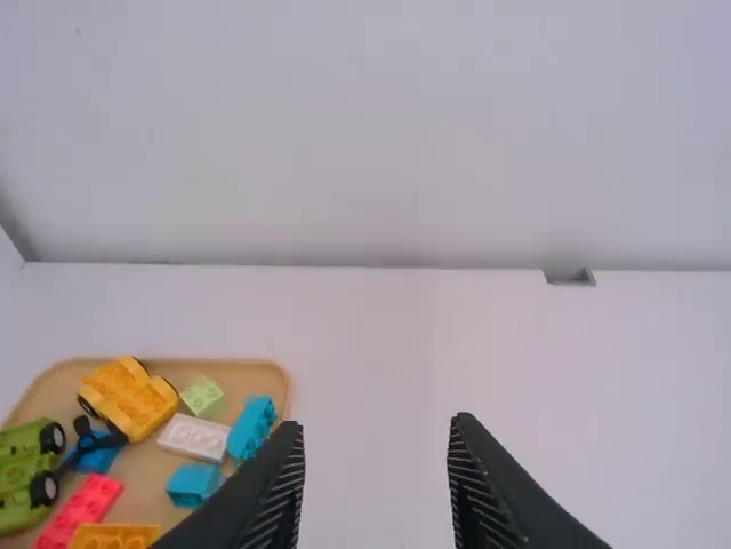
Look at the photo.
Between the tan tray at [234, 373] and the white block at [195, 437], the greater distance from the camera belongs to the tan tray.
Comparing the point at [583, 236] and the light green block at [202, 396], the smaller distance from the camera belongs to the light green block at [202, 396].
In the comparison between the point at [184, 293] and the point at [627, 108], the closer to the camera is the point at [627, 108].
The distance from the camera to the point at [369, 181] is 55.9 cm.
In camera coordinates, the point at [383, 518] has a depth of 37.0 cm.
The camera is separated from the point at [19, 397] by 45.6 cm.
distance from the white block at [195, 437] to the point at [184, 293] is roughly 22.6 cm
From the lens, the point at [63, 183] is about 56.5 cm away.
